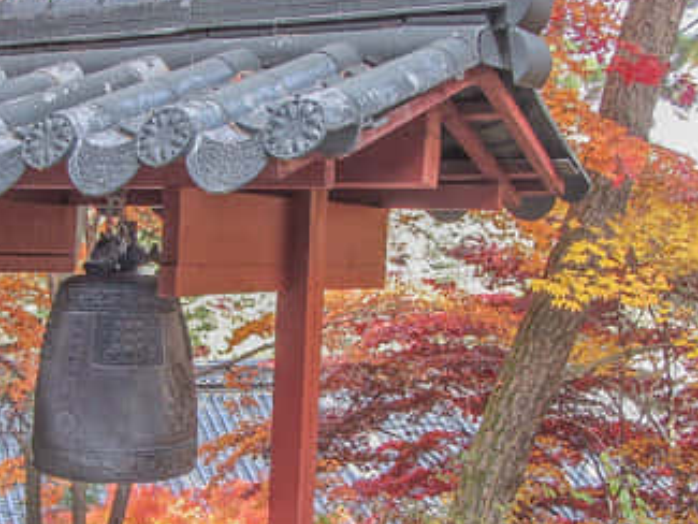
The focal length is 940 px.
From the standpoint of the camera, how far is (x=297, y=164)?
2143 millimetres

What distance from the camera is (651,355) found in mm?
7497

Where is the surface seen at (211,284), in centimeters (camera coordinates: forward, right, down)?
(307, -45, 7)

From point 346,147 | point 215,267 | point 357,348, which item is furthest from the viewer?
point 357,348

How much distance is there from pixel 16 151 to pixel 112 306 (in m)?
1.17

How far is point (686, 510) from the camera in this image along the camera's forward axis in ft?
23.7

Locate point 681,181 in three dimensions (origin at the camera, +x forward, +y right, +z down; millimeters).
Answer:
(6963, 2274, -542)

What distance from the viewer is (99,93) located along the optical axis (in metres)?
2.70

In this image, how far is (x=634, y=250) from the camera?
627 centimetres

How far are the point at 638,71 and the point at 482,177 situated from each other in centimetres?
285

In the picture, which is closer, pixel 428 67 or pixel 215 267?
pixel 428 67

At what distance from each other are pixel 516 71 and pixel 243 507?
553 cm

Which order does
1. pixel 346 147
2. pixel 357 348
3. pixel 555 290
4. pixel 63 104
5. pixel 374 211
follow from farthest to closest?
pixel 357 348, pixel 555 290, pixel 374 211, pixel 63 104, pixel 346 147

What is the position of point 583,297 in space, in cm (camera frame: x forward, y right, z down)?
(599, 140, 22)

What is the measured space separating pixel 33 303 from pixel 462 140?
4.71 meters

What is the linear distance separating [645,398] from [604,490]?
899mm

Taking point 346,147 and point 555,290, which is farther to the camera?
point 555,290

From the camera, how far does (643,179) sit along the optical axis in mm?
7118

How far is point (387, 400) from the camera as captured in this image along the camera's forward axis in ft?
25.3

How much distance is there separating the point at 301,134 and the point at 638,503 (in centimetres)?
418

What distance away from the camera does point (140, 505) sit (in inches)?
297

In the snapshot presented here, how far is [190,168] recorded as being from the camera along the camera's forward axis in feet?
6.69

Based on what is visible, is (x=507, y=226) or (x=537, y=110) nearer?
(x=537, y=110)
